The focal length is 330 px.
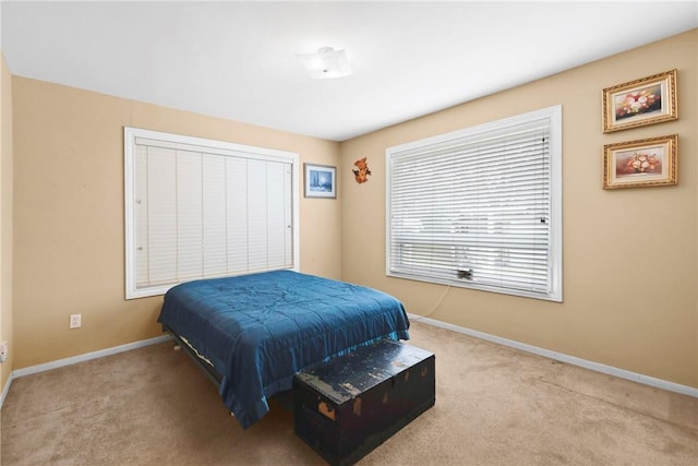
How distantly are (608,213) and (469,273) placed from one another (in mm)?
1311

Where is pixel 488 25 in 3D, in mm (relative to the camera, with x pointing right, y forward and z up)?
(887, 2072, 1321)

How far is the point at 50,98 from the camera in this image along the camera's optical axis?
277 centimetres

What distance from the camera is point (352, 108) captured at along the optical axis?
3516mm

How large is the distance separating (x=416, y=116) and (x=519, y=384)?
2899 millimetres

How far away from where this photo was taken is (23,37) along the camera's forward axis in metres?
2.12

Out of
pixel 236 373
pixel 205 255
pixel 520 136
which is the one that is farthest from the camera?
pixel 205 255

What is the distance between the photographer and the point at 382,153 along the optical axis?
4.33 metres

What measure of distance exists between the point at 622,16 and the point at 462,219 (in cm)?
196

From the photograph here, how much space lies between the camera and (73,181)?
288 cm

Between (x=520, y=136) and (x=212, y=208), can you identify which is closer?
(x=520, y=136)

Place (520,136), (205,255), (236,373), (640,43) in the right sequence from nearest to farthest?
(236,373) < (640,43) < (520,136) < (205,255)

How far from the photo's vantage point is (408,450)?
174cm

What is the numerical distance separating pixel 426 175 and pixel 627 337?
2.34m

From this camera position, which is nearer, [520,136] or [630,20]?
[630,20]

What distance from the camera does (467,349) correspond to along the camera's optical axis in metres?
3.07

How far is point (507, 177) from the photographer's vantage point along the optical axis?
3.11 m

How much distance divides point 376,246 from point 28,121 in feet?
12.1

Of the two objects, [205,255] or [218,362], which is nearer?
[218,362]

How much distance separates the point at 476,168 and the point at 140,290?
3612 millimetres

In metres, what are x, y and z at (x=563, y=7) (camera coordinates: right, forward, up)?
(1.26, 1.91, 1.33)

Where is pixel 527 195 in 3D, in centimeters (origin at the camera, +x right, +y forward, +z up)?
(164, 299, 34)

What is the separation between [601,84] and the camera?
254 centimetres
